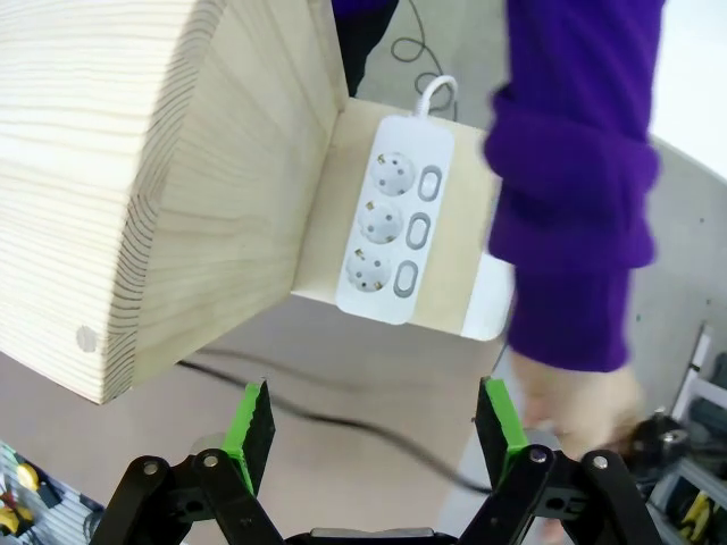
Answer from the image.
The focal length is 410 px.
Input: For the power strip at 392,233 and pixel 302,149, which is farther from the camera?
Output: The farther one is the power strip at 392,233.
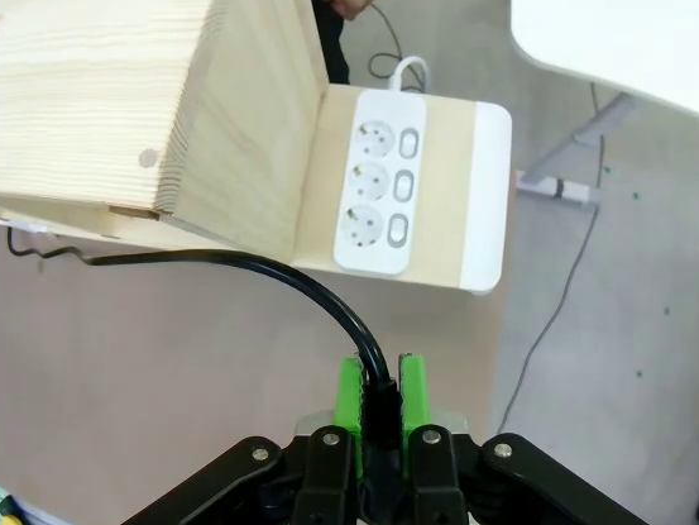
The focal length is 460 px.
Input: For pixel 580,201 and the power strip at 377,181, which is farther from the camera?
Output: The farther one is pixel 580,201.
